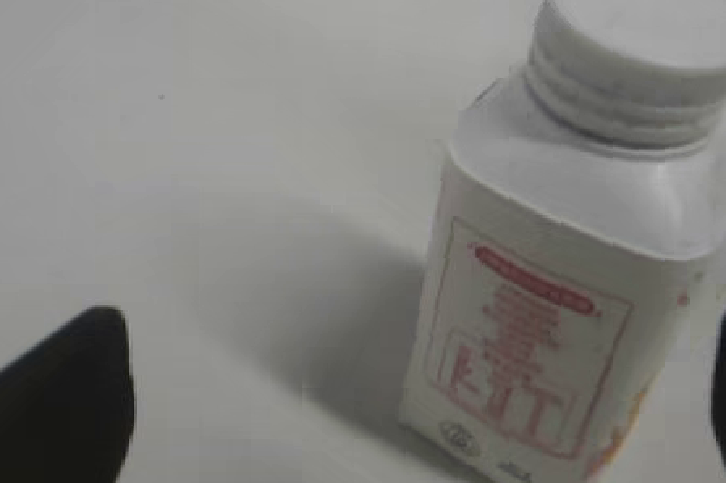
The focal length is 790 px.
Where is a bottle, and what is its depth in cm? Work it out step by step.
Pixel: (568, 333)
Edges: (445, 160), (698, 293)
Span in the image = sqrt((698 - 445)^2 + (293 - 160)^2) = 286 px
Real span ≈ 5.9 cm
Distance from the camera = focal length * real span / span in the image = 790 * 5.9 / 286 = 16.3 cm
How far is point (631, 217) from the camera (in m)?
0.158
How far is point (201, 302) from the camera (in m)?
0.240
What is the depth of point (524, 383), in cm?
18.7
